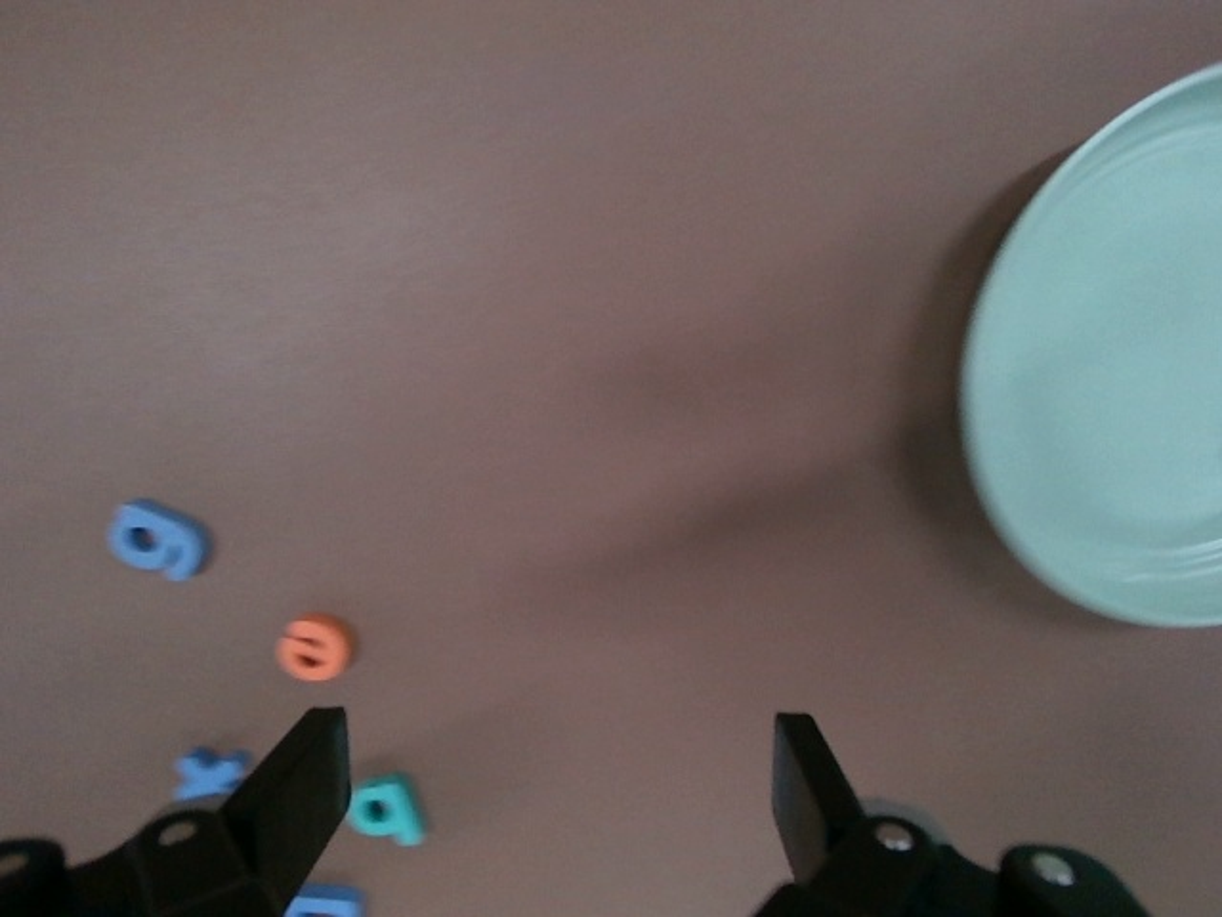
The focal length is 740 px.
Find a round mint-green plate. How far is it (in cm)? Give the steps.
Location: (1093, 362)
Edge pixels: (1091, 138), (1091, 608)
Span in the image = 608 − 138 = 470 px
Physical span ≈ 16.7 cm
Distance = focal length × physical span ÷ span in the image = 740 × 16.7 ÷ 470 = 26.3 cm
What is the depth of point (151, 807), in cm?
31.5
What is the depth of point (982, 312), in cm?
25.2
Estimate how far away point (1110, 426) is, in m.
0.283
